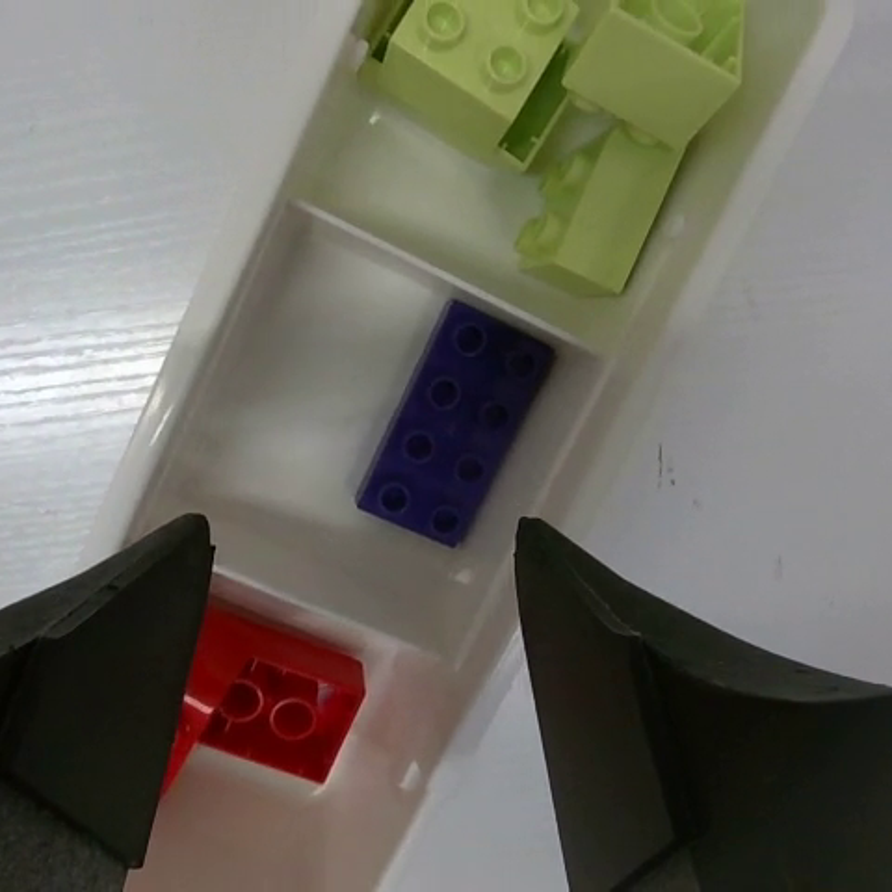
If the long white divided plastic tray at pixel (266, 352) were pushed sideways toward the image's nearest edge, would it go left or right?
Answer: left
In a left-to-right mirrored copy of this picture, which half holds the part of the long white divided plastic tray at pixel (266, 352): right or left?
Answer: right
